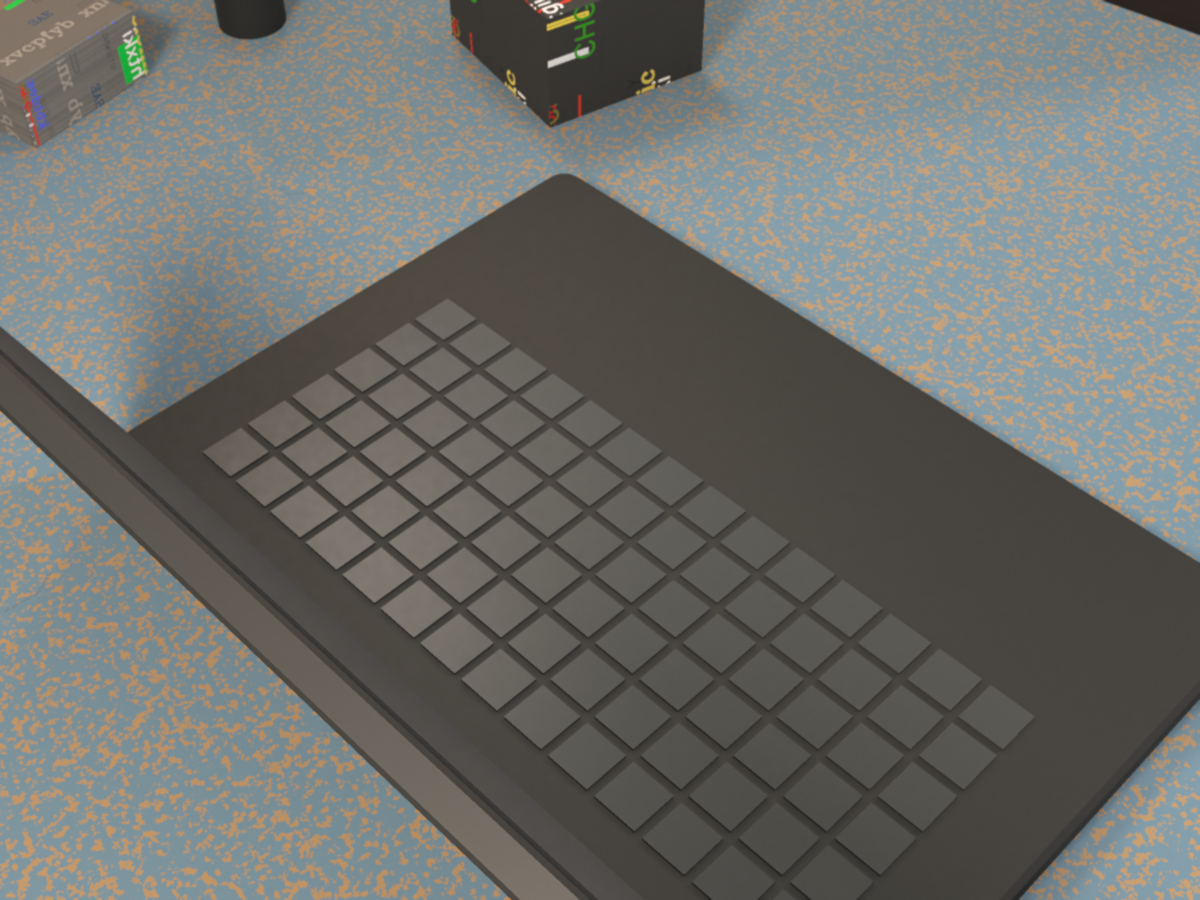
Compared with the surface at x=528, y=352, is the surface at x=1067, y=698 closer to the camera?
Yes
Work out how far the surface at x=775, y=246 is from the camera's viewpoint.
Roughly 650 mm
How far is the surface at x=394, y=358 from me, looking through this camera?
Roughly 588 mm
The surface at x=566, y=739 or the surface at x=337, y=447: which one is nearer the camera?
The surface at x=566, y=739
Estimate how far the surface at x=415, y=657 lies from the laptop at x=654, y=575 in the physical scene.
Roughly 80 mm
